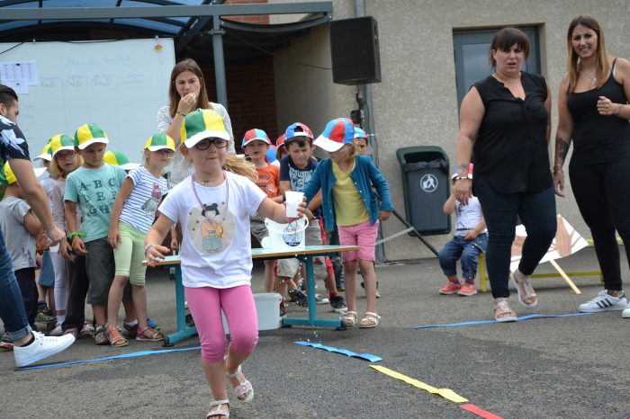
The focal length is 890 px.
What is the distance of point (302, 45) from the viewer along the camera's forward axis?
14648 millimetres

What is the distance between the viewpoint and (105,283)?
22.4 ft

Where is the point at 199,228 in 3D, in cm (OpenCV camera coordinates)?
(-55, 9, 421)

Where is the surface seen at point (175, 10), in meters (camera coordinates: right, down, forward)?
(-1.86, -2.67, 11.93)

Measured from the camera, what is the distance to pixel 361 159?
6906 mm

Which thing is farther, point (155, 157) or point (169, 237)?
point (169, 237)

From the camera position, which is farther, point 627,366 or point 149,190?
point 149,190

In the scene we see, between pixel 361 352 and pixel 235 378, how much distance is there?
1.46m

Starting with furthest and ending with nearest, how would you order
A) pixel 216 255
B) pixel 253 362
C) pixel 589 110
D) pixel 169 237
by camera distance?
pixel 169 237 > pixel 589 110 > pixel 253 362 > pixel 216 255

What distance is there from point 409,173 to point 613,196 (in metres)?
6.45

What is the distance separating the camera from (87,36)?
15.1 metres

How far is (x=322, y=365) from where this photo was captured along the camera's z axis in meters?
5.22

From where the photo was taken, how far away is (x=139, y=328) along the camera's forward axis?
687cm

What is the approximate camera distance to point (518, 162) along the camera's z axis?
20.5 ft

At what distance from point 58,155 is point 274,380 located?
3.56m

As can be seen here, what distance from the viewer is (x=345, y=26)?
11992 millimetres

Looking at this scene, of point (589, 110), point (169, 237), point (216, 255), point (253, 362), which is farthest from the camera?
point (169, 237)

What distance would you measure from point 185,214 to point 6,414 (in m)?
1.39

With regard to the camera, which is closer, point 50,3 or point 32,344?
point 32,344

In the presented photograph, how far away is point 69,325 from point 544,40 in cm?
913

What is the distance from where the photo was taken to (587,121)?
21.2 feet

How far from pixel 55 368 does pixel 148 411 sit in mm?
1675

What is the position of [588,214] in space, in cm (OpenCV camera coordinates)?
(203, 4, 661)
